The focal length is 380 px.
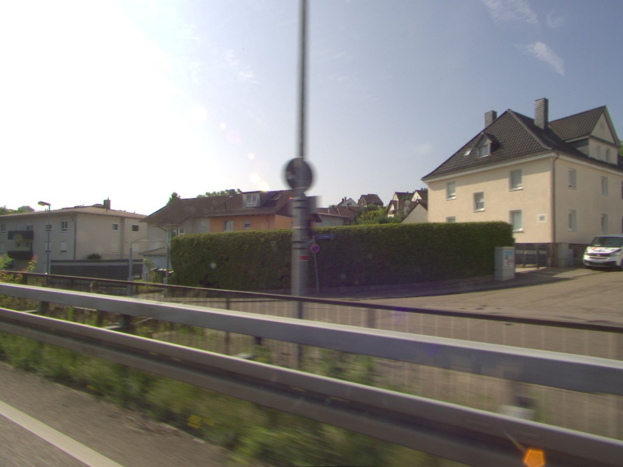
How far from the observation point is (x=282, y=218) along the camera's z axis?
1556 inches

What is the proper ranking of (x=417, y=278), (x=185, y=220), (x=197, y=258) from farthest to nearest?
(x=185, y=220), (x=197, y=258), (x=417, y=278)

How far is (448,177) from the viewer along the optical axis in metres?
30.2

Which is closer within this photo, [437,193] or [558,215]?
[558,215]

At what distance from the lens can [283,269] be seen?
64.2 feet

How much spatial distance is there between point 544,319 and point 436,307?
3785 millimetres

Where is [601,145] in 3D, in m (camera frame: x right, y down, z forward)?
(22.31, -6.54, 28.48)

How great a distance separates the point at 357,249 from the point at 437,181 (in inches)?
636

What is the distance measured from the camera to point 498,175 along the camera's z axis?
2660 cm

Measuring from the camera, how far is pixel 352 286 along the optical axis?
61.0ft

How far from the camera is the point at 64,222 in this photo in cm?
5206

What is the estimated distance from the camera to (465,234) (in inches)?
743

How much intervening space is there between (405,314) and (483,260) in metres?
9.39

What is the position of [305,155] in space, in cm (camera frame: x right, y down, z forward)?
(-6, -90, 458)

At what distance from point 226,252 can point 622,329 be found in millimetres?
17182

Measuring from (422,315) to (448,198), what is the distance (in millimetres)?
21376

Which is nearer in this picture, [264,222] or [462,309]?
[462,309]

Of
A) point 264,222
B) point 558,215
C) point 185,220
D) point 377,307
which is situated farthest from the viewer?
point 185,220

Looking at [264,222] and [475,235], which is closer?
[475,235]

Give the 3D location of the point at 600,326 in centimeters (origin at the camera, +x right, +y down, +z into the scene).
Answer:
(675, 208, 857)

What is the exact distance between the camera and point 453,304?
13.1 metres

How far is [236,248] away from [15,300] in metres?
14.1

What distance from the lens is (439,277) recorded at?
18.3m
